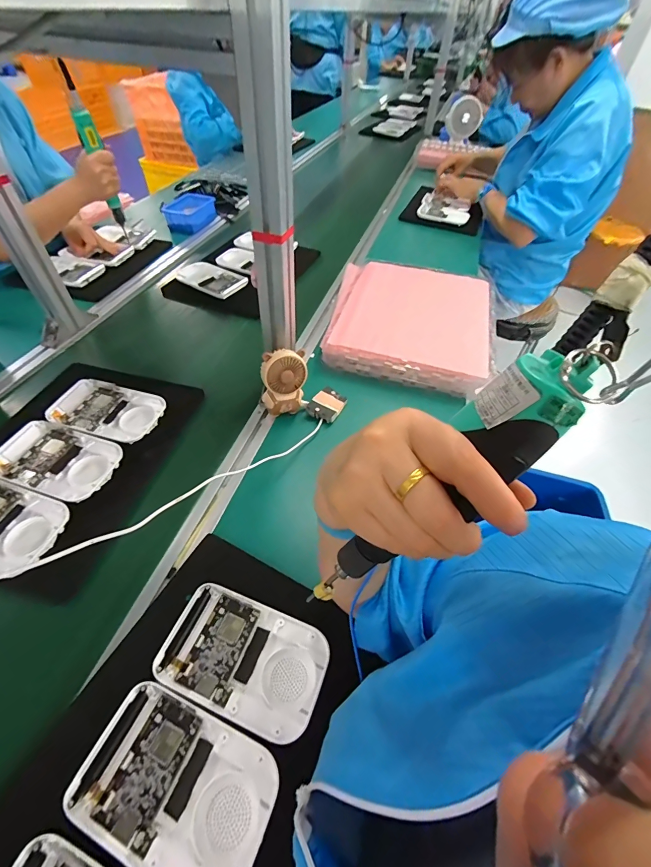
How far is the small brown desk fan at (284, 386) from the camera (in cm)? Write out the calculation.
Edge pixels: (283, 349), (283, 414)
Actual size ~ 10.2 cm
Size in the image = 414 - 349 = 65 px
Focal length ~ 360 px
Depth = focal length * actual size / size in the image = 360 * 10.2 / 65 = 56.5 cm
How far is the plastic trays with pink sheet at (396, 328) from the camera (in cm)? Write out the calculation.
Edge pixels: (324, 335), (493, 364)
Actual size ~ 34.5 cm
Size in the image = sqrt((493 - 324)**2 + (364 - 335)**2) = 171 px
Depth = focal length * actual size / size in the image = 360 * 34.5 / 171 = 72.6 cm
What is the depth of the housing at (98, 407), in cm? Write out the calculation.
Edge pixels: (57, 399), (156, 426)
Actual size ~ 16.0 cm
Size in the image = sqrt((156 - 57)**2 + (426 - 399)**2) = 103 px
Depth = focal length * actual size / size in the image = 360 * 16.0 / 103 = 55.9 cm
